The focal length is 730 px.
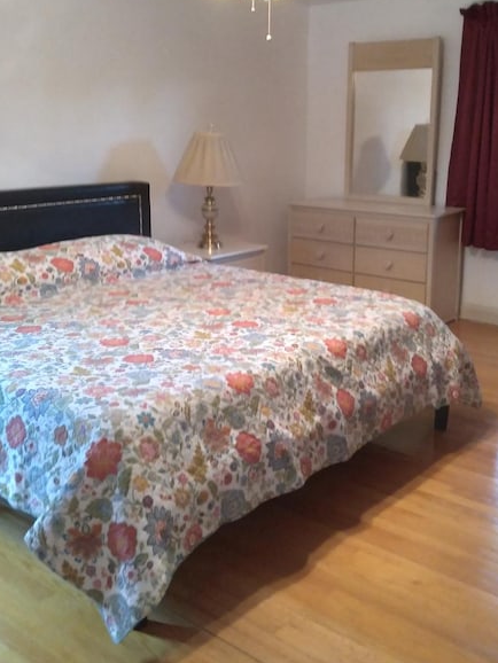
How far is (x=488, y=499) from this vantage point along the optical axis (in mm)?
2727

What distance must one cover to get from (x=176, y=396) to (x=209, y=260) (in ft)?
7.07

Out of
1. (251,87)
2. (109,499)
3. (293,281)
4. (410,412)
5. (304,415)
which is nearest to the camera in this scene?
(109,499)

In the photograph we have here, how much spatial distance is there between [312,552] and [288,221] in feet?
10.1

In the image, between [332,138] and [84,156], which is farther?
[332,138]

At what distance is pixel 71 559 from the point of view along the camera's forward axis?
193 centimetres

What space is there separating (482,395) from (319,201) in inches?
80.1

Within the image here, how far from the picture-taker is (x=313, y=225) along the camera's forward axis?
16.3 feet

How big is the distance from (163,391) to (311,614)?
0.75 metres

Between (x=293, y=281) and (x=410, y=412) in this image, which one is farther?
(x=293, y=281)

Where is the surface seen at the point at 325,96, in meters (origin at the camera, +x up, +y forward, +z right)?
(1.73, 5.26, 0.56)

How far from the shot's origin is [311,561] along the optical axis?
2377mm

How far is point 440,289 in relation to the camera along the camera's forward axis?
184 inches

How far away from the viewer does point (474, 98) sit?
14.6 ft

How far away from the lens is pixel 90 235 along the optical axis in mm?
3899

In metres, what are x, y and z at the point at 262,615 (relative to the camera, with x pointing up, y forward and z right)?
(-0.80, 2.13, 0.04)

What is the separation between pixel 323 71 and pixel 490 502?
3.58 meters

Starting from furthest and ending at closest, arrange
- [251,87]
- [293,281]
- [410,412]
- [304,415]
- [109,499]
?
[251,87], [293,281], [410,412], [304,415], [109,499]

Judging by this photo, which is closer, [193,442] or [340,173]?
[193,442]

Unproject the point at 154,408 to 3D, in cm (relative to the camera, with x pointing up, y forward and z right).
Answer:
(-21, 204, -26)

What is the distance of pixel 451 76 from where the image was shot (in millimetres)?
4628

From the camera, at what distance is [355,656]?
6.48ft

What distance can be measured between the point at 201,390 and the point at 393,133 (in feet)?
11.1
